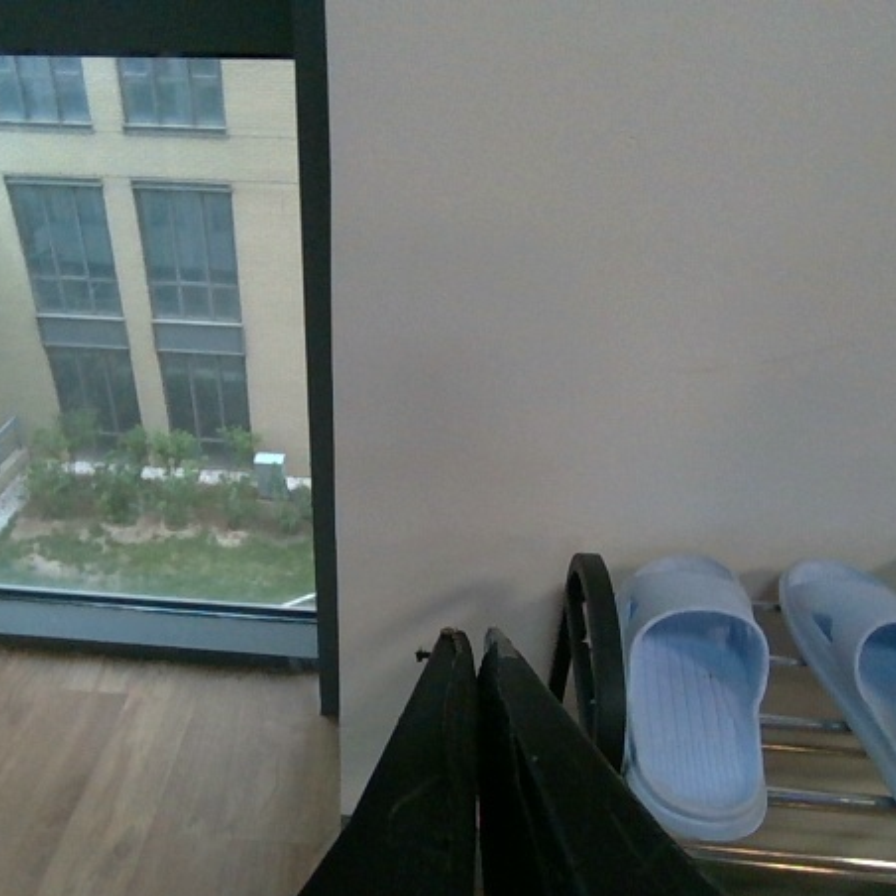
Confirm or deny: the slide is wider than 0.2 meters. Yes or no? no
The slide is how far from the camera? I'd estimate 0.518 meters.
